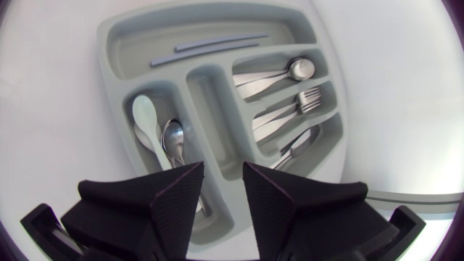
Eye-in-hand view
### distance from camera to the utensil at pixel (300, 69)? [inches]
11 inches

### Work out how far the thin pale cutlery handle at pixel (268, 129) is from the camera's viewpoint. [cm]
24 centimetres

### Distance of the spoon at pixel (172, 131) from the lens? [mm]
166 millimetres

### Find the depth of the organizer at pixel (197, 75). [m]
0.17 metres

